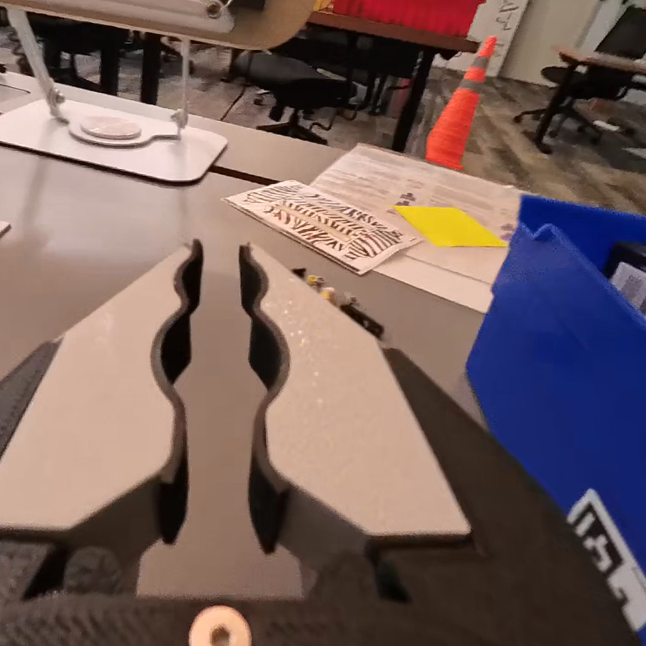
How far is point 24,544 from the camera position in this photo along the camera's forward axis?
0.190 feet

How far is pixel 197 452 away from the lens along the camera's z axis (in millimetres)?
213

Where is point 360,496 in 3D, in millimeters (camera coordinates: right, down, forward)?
(4, 23, 72)

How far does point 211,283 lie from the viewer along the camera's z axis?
1.039 feet

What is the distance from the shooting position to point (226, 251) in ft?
1.162

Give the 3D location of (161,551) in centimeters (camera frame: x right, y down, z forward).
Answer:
(-5.9, 8.1, 17.6)

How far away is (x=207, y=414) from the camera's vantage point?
0.231 m

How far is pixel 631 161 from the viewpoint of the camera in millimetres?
4375

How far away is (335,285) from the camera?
0.356 m

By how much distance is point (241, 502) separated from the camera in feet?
0.661

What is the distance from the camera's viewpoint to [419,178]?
1.939 feet

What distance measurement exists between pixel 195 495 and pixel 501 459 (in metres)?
0.148

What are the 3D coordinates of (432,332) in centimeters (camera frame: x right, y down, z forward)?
(6.3, 0.5, 33.9)
